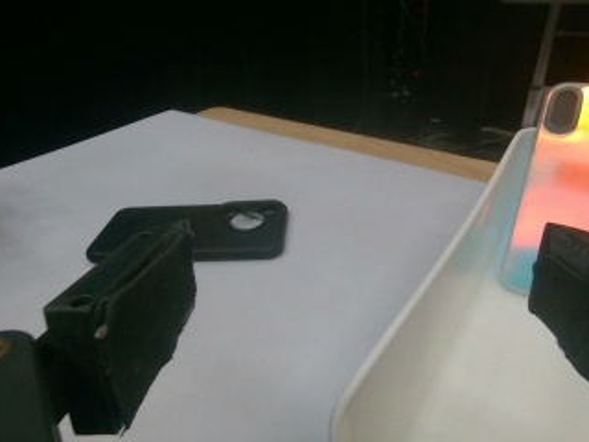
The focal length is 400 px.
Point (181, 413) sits 220 mm from the camera.
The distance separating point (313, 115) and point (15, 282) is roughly 1421 mm.
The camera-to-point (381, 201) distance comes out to 384 mm.
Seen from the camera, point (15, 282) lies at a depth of 329 mm.
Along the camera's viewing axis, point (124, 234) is 359 mm out.
